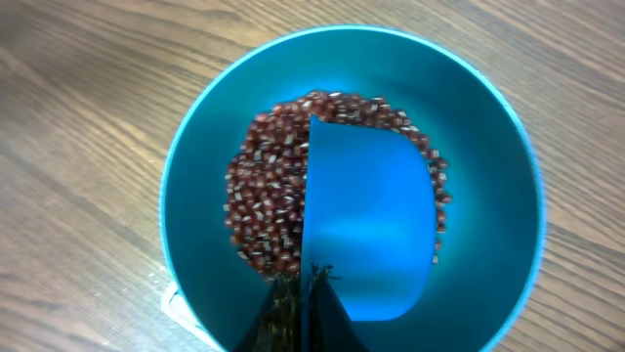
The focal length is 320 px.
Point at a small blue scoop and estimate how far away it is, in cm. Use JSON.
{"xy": [369, 213], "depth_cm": 10.2}
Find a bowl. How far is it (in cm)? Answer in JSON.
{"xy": [369, 60], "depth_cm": 15.2}
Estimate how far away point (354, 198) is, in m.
0.102
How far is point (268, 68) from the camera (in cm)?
15.0
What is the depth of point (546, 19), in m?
0.222
